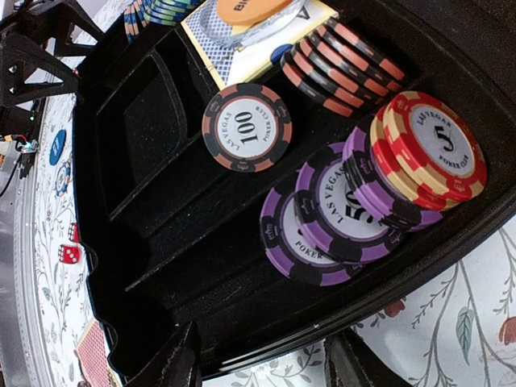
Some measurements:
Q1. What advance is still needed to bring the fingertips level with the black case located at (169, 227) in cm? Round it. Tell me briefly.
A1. 5 centimetres.

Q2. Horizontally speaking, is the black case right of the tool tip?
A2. Nope

